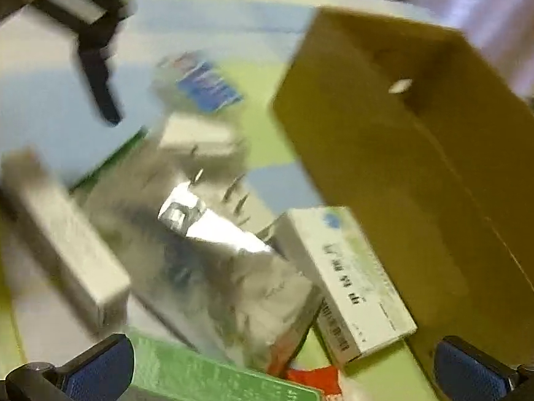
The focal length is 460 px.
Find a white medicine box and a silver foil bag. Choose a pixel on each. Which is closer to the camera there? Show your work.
White medicine box: at (353, 283), depth ≈ 32.4 cm
Silver foil bag: at (223, 271), depth ≈ 26.1 cm
Comparison: 26.1 < 32.4
Closer: silver foil bag
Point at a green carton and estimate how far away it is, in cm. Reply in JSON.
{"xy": [223, 393], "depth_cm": 20.5}
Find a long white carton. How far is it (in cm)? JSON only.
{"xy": [64, 240], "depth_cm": 24.6}
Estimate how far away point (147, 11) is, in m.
0.47
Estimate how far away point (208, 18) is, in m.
0.51
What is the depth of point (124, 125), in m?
0.36
